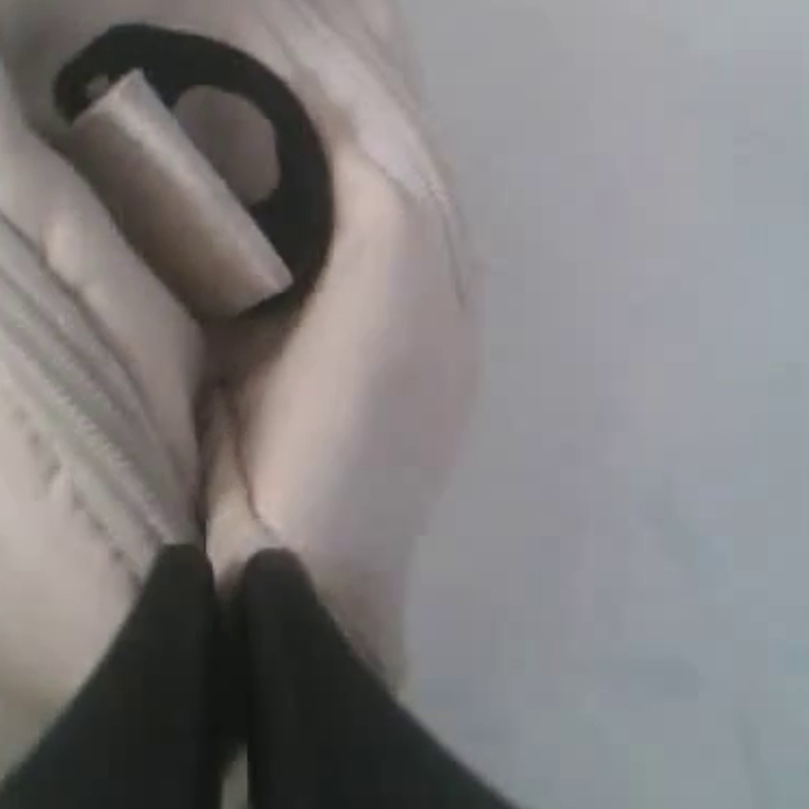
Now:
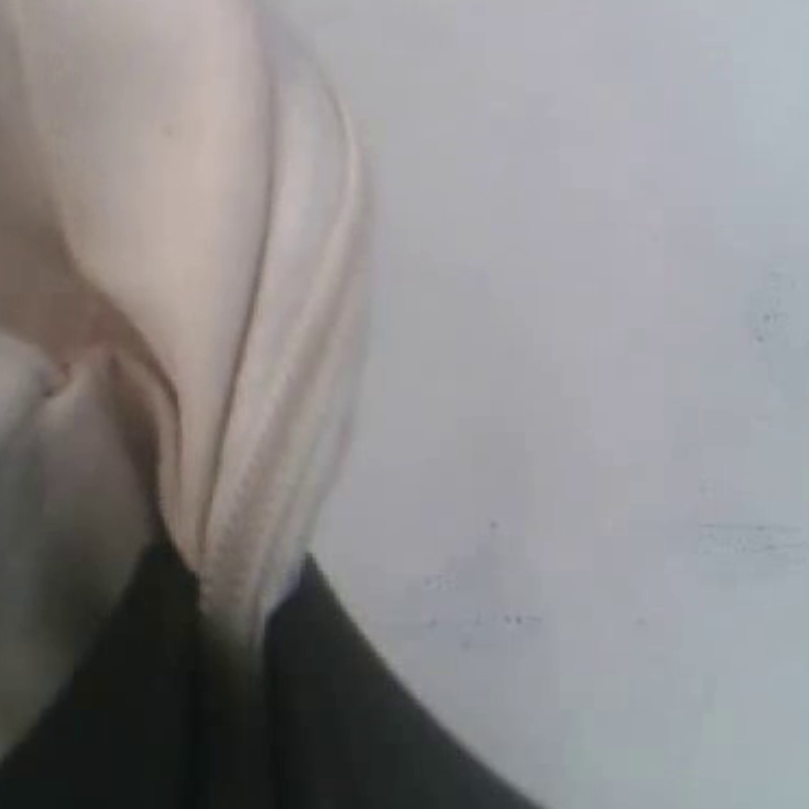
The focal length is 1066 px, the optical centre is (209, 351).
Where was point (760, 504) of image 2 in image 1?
[641, 657]
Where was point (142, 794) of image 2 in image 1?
on the gripper
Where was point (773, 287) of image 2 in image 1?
[639, 493]
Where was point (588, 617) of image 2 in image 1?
[514, 745]
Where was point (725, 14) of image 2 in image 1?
[588, 298]
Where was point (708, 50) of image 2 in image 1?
[577, 324]
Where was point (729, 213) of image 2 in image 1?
[602, 439]
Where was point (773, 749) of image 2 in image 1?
out of view
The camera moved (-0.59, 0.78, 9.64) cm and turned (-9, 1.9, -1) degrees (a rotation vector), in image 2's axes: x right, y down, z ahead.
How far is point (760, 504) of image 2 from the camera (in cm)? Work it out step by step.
Match in image 1: (641, 657)
Lens distortion: small
Corrected for the turn = (641, 657) rotated by (9, -1.9, 1) degrees = (584, 486)
Disparity in x = 584 - 760 = -176 px
Pixels from centre = 584 - 209 = 375 px
Depth = (focal length * move right - pixels from centre * move ahead) / disparity = (1066 * (-0.59) - 375 * 9.64) / (-176) = (-628.94 - 3615) / (-176) = -4243.94 / (-176) = 24.1 cm
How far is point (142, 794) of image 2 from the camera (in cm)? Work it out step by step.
Match in image 1: it moves with the camera, so can't triangulate
Depth ~ 7.5 cm
